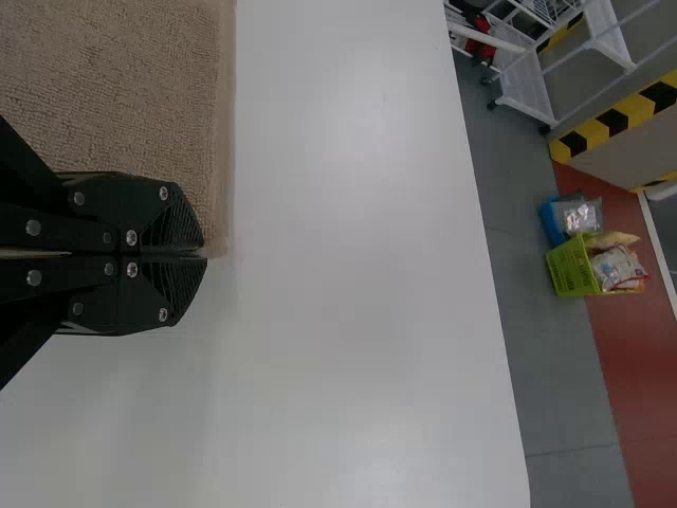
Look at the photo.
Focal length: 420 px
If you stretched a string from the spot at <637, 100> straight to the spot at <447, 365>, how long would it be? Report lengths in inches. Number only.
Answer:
80.9
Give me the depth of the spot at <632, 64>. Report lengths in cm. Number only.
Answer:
171.3
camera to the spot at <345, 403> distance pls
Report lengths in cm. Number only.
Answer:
22.8
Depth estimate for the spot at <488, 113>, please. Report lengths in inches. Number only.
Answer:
75.9
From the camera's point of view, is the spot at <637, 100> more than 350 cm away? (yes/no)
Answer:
no
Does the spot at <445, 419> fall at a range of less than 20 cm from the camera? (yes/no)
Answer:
no
